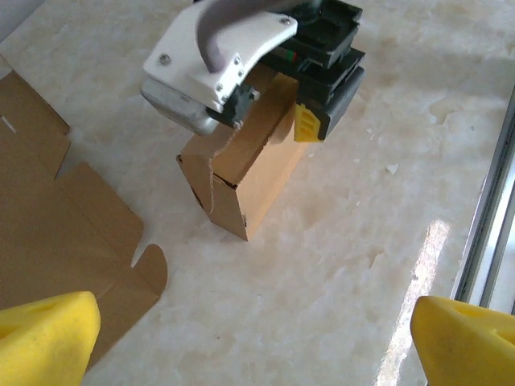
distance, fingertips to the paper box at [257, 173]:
16.4 cm
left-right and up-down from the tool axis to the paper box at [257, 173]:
right: 0.2 cm, down: 2.2 cm
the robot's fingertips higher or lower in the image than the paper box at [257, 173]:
lower
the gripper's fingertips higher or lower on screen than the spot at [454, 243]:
lower
